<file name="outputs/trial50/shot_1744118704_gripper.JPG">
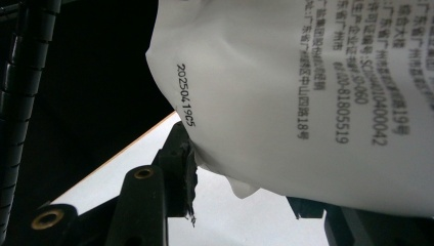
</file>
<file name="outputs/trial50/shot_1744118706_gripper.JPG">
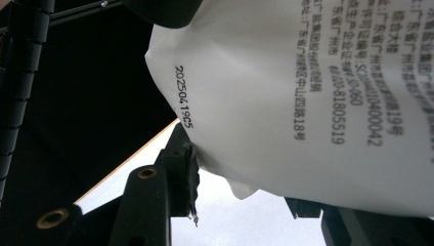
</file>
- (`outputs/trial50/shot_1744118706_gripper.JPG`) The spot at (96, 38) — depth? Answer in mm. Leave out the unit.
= 1047
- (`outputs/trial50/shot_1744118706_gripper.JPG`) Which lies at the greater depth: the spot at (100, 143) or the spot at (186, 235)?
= spot at (100, 143)
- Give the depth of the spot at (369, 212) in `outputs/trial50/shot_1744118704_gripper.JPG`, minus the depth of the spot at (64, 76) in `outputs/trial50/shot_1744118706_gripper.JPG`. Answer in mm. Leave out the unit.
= -883
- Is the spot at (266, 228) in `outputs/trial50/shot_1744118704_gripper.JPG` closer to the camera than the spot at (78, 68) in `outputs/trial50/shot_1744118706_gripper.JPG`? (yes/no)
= Yes
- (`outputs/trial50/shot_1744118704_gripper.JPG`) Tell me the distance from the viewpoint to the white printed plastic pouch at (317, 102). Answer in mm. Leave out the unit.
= 59
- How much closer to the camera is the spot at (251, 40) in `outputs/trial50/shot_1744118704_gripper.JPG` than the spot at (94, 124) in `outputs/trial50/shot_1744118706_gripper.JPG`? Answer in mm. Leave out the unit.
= 936
